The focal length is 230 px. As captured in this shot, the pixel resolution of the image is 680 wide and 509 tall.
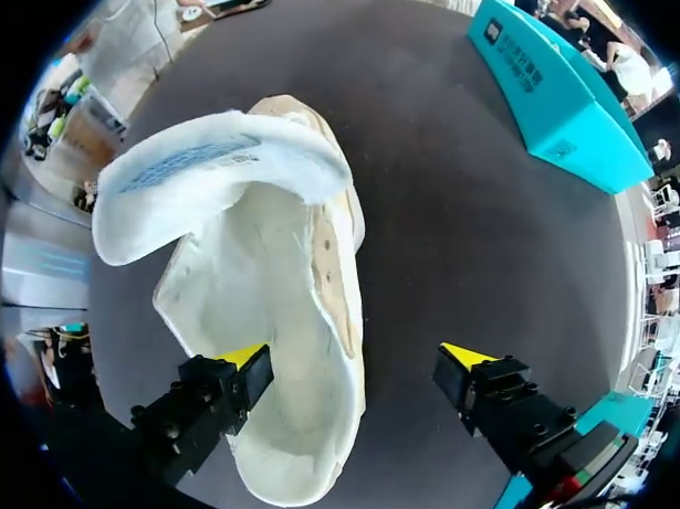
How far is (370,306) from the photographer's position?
0.188 m

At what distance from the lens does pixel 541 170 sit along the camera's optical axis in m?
0.211

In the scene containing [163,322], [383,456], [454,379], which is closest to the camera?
[454,379]

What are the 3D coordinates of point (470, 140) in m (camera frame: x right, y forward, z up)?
(0.149, 0.216, 0.135)

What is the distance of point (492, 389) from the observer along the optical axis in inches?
2.28

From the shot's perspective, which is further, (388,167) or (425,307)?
(388,167)

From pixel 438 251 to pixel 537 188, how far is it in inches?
7.13

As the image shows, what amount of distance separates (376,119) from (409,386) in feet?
0.882

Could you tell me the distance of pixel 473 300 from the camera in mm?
186

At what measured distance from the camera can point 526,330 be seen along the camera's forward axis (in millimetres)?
178

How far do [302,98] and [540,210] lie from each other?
316 millimetres

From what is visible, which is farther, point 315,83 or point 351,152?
point 315,83

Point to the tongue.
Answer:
[197, 173]

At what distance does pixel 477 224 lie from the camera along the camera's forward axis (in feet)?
0.651

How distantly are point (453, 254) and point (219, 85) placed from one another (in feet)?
1.257

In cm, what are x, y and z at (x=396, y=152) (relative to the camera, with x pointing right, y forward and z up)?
(5.5, 21.3, 10.2)

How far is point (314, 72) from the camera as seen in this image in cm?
23.9

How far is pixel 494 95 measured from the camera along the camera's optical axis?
0.234 metres
